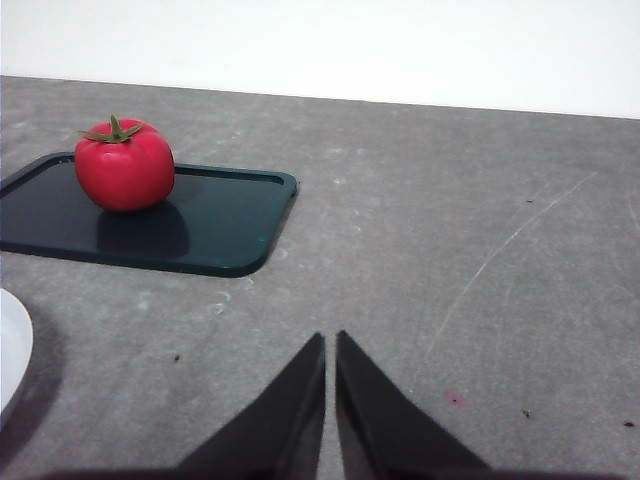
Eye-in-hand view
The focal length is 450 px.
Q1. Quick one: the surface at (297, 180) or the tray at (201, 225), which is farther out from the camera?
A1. The surface at (297, 180) is the more distant one.

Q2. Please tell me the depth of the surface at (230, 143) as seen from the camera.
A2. It's roughly 0.534 meters from the lens.

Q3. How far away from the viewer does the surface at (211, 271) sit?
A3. Looks like 0.328 meters.

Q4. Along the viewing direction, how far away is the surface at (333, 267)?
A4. Roughly 0.342 meters from the viewpoint.

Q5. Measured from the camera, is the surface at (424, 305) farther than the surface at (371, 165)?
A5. no

